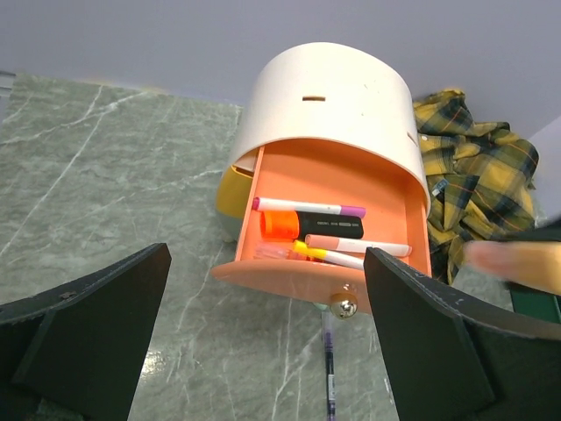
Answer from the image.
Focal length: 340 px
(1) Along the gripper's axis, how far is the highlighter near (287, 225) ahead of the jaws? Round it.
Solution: 4 in
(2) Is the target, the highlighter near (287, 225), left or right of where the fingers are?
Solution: right
